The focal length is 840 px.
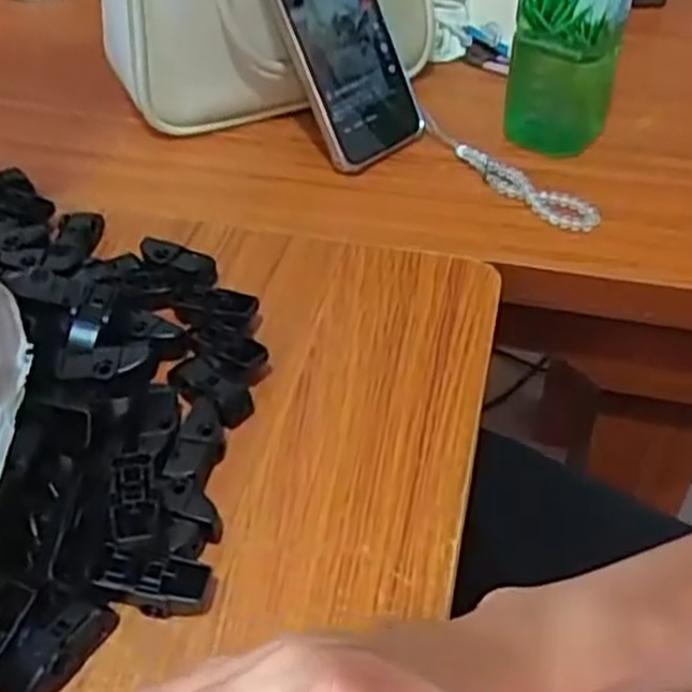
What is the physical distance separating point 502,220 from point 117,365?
0.26 metres

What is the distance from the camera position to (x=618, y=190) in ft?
1.76

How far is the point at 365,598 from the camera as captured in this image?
0.34 metres

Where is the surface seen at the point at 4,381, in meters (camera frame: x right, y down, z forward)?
(-0.137, 0.014, 0.339)

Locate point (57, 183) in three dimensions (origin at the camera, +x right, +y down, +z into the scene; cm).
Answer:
(-19.0, -10.7, 55.2)

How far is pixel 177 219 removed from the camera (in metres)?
0.52

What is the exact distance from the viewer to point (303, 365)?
43.4 centimetres

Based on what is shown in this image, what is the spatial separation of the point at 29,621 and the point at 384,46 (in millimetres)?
413

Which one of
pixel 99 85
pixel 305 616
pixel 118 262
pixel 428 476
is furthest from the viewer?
pixel 99 85

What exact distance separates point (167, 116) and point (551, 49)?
10.23 inches

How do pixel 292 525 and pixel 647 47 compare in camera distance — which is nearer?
pixel 292 525

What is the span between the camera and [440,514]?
367mm

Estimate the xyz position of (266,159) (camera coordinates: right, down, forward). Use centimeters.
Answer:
(-5.4, -12.7, 56.8)

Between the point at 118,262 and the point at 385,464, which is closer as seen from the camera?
the point at 385,464

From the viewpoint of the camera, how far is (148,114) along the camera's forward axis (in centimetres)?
57.6

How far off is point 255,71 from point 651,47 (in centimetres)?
34.4

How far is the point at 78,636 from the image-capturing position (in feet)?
1.04

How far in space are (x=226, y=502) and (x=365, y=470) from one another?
6.3 cm

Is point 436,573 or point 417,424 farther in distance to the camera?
point 417,424

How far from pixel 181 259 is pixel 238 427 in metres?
0.11

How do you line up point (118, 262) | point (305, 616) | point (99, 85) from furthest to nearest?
point (99, 85) > point (118, 262) > point (305, 616)

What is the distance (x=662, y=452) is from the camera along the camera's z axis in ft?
1.99

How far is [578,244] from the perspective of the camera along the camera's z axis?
0.50m
